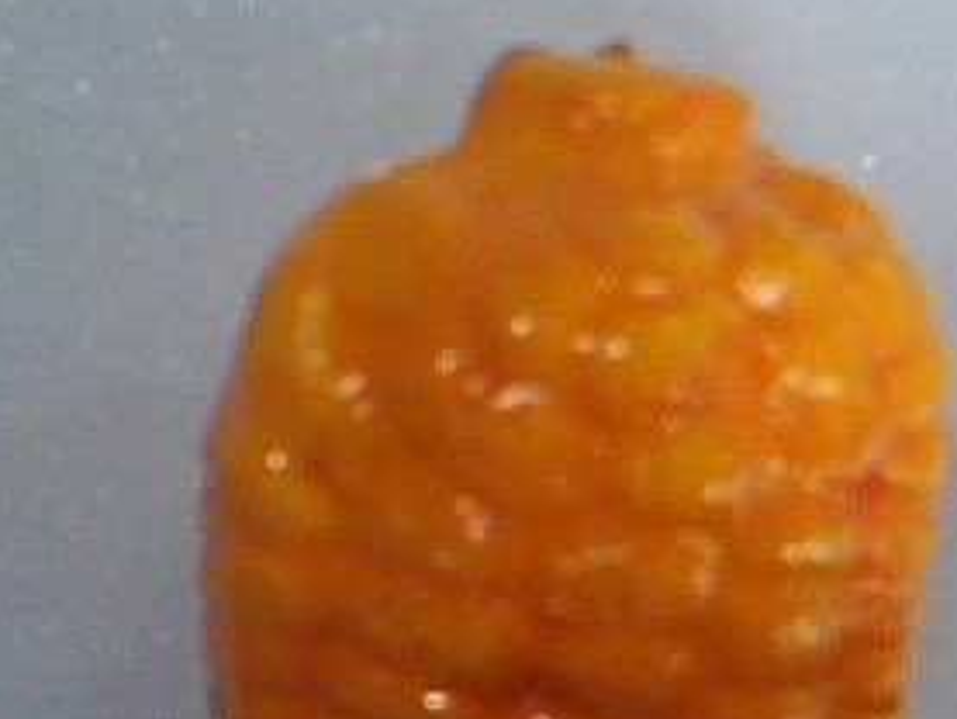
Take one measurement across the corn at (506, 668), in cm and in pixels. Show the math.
Real size ≈ 3.9 cm
Endpoints: (215, 668), (906, 668)
Size in the image = 906 - 215 = 691 px
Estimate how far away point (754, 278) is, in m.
0.088
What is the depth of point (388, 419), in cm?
8.8
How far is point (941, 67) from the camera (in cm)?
12.3
